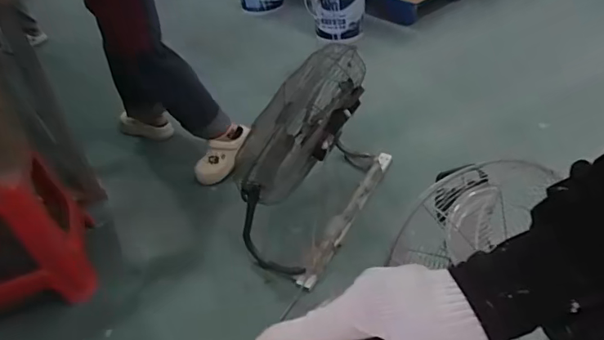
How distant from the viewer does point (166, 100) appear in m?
1.906

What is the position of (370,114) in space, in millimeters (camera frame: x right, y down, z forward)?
(277, -226, 1982)

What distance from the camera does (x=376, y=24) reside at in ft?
8.665

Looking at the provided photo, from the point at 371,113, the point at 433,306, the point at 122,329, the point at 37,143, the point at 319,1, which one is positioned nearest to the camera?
the point at 433,306

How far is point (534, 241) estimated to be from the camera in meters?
0.337

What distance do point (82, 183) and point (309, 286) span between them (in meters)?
0.886

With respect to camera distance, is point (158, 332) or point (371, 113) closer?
point (158, 332)

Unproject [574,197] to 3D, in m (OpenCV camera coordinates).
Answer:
(0.181, 0.018, 0.325)

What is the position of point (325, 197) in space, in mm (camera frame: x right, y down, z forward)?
(87, 100, 1811)

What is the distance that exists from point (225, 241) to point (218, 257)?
0.056 m

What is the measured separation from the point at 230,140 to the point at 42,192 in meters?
0.623

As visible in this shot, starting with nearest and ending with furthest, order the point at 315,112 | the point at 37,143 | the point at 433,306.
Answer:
the point at 433,306 < the point at 315,112 < the point at 37,143

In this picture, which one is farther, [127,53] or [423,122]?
[423,122]

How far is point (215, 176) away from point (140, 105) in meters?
0.448

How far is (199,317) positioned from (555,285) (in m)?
1.143

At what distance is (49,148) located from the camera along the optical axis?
1.703 m

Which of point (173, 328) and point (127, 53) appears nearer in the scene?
point (173, 328)

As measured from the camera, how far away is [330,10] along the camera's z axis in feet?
8.093

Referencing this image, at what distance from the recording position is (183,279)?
142.1 centimetres

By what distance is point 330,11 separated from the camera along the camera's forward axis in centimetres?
246.1

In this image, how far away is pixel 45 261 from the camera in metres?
1.334

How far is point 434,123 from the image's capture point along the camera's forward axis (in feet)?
6.758

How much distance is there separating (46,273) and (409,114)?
4.680 ft
